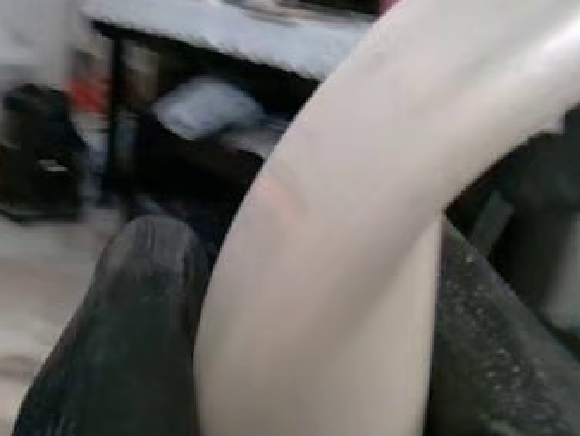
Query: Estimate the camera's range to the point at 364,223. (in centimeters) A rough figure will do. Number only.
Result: 8
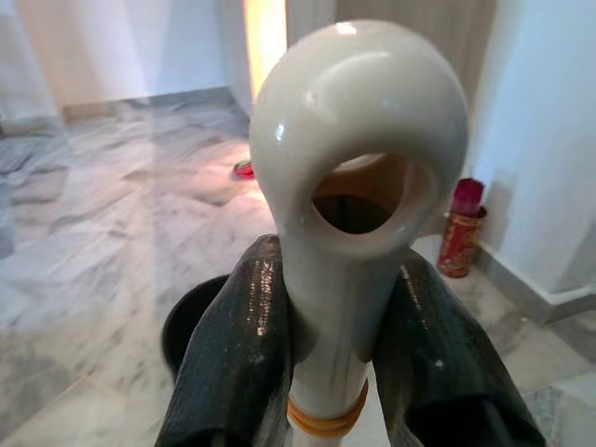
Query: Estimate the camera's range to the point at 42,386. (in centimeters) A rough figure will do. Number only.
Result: 90
